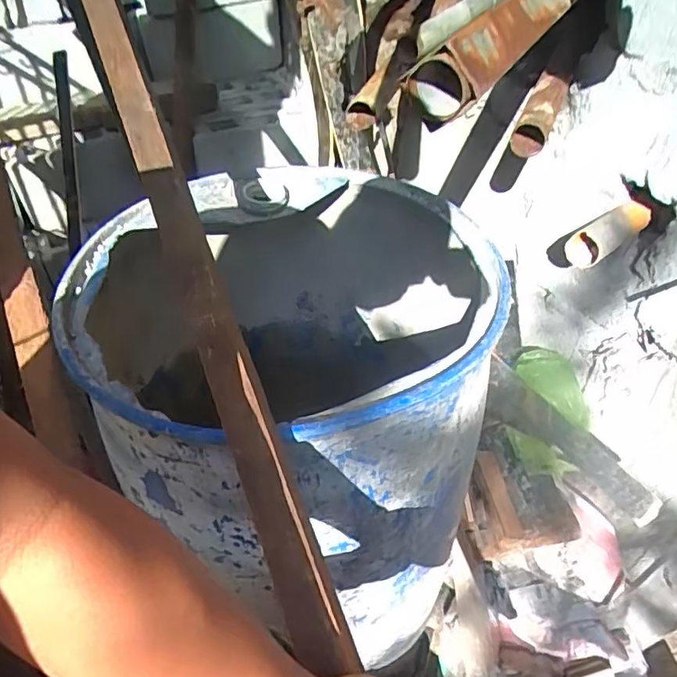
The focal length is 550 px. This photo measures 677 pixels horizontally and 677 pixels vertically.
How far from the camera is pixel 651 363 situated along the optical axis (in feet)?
3.128

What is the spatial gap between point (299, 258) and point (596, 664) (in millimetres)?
969

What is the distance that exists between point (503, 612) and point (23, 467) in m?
1.051

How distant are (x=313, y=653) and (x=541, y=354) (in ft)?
2.876

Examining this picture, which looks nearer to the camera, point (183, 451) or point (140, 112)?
point (183, 451)

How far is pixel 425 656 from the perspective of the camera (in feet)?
3.649

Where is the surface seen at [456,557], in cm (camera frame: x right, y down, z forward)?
(24.1, 44.4, 112.1)

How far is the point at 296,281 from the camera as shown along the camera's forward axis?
43.12 inches

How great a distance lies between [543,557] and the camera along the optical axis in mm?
1055

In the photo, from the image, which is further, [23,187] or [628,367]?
[23,187]

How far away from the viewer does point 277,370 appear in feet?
4.040

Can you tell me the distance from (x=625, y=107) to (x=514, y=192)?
26.4 cm

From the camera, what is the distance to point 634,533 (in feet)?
3.481

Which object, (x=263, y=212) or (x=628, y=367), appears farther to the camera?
(x=628, y=367)

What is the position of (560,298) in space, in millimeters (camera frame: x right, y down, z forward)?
(438, -80, 1091)

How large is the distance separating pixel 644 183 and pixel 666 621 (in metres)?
0.864

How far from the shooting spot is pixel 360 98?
0.848m

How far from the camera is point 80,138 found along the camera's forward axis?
156.1 cm

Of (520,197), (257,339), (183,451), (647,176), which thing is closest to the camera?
(183,451)

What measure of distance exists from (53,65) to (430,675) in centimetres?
171.5

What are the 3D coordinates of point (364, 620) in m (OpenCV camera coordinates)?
(0.039, 0.416, 0.815)

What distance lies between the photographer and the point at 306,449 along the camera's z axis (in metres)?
0.541

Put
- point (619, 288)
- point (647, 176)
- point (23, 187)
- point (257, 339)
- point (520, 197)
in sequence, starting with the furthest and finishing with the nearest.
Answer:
point (23, 187), point (257, 339), point (520, 197), point (619, 288), point (647, 176)
